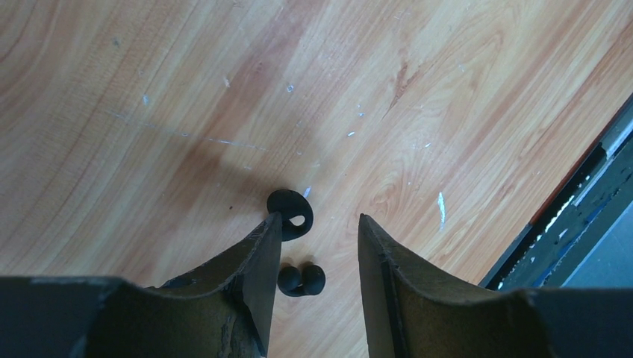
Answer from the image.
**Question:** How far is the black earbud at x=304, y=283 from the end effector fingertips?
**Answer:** ~5.2 cm

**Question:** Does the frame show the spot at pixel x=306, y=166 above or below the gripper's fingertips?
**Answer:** above

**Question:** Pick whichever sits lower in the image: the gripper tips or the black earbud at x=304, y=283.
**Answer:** the black earbud at x=304, y=283

